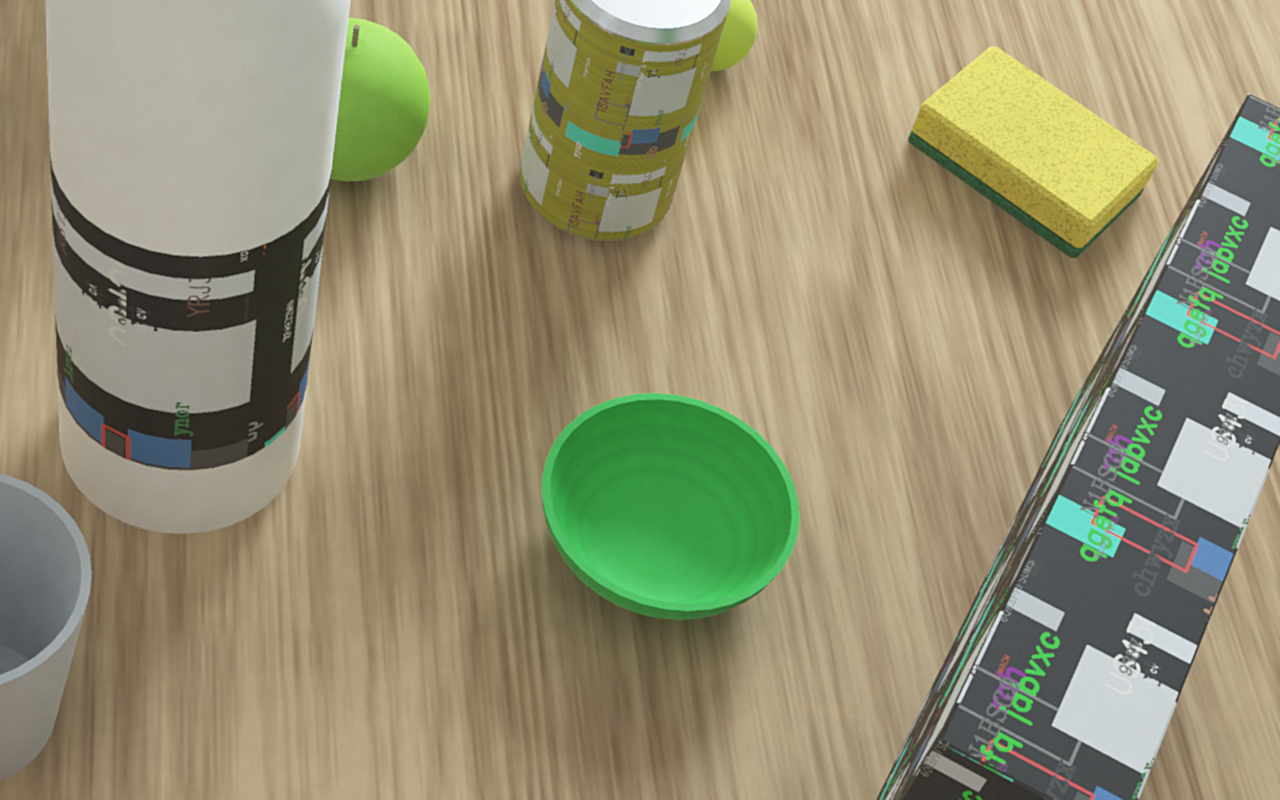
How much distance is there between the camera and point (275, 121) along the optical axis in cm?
64.6

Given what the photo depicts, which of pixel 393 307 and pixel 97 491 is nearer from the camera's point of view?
pixel 97 491

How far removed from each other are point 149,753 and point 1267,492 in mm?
461

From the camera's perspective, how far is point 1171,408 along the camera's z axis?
2.175ft

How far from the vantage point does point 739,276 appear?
36.50 inches

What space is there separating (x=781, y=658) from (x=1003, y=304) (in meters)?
0.214

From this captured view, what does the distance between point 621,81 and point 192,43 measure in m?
0.260

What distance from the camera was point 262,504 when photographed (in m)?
0.812

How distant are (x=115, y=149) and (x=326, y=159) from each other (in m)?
0.071

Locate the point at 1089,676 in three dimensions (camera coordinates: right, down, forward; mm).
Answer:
(122, 75, 599)

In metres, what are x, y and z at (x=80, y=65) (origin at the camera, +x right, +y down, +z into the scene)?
(-0.160, -0.095, 0.631)

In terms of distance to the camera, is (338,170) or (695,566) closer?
(695,566)

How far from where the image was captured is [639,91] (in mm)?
850

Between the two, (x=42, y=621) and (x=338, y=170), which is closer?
(x=42, y=621)

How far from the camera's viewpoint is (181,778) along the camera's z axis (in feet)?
2.439

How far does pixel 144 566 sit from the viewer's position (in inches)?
31.10

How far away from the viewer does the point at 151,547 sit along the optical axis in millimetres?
795
